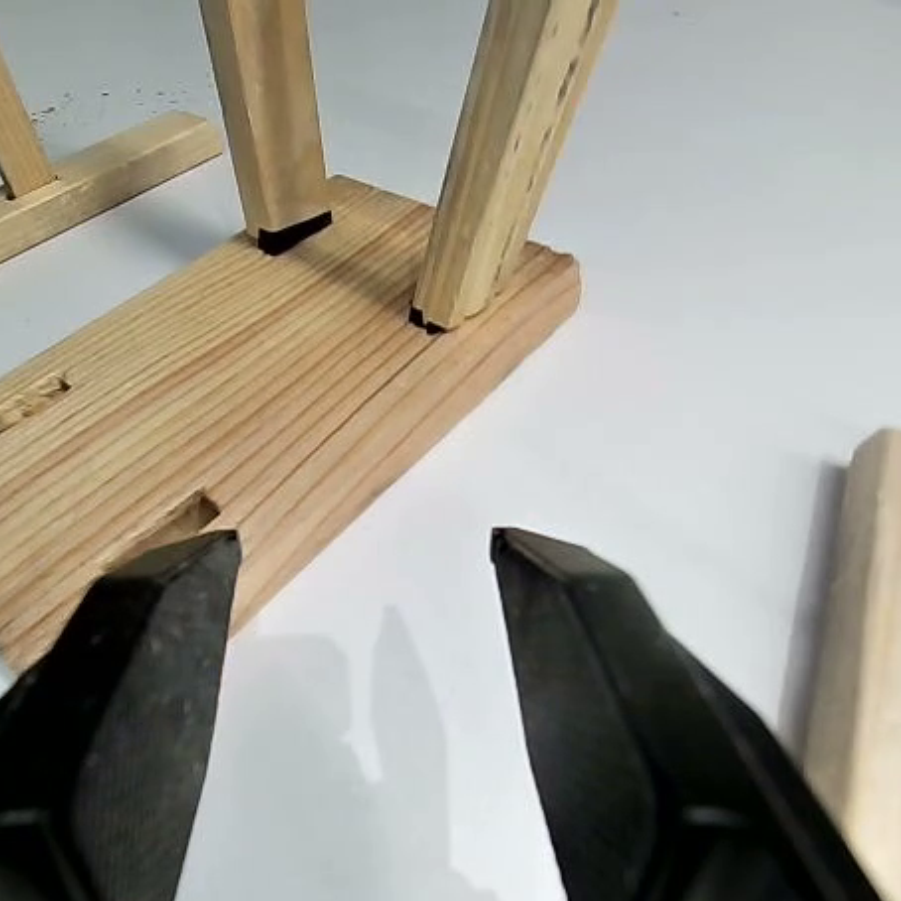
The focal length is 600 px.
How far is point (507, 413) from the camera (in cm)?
21.9
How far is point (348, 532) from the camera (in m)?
0.20
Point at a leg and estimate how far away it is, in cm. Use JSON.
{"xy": [258, 38], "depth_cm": 19.9}
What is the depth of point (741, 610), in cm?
16.8
